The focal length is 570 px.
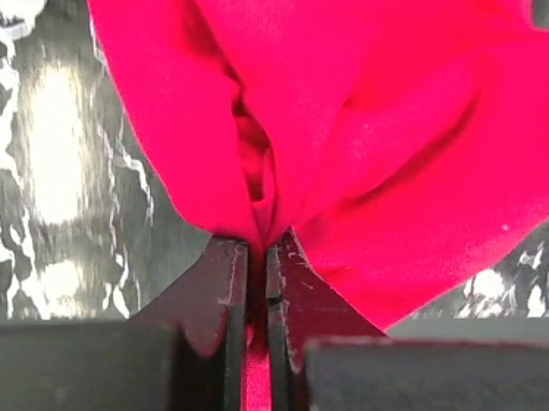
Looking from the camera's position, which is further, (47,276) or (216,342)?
(47,276)

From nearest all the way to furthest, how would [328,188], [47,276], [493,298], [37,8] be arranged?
[328,188], [37,8], [47,276], [493,298]

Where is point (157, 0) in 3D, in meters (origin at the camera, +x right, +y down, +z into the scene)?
(-0.037, -0.064, 0.175)

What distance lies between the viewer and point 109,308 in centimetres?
25.1

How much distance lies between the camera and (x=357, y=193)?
0.471ft

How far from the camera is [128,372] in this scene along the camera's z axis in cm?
4.1

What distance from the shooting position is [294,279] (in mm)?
105

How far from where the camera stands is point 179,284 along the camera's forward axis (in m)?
0.102

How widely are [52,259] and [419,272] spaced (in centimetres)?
16.0

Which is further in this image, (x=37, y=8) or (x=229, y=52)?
(x=37, y=8)

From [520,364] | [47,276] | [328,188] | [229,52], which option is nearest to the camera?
[520,364]

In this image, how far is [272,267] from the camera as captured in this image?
4.46 inches

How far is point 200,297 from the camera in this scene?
9.5 cm

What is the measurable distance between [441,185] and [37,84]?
16.6 cm

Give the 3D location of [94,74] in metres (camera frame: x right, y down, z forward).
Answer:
(-0.074, -0.054, 0.230)

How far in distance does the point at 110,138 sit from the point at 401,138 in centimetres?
13.5

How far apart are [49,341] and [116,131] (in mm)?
211

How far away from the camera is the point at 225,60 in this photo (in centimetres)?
16.3

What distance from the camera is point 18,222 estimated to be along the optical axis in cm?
23.9

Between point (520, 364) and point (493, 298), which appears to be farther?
point (493, 298)

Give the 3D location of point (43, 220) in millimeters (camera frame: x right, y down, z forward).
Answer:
(-97, 6, 240)
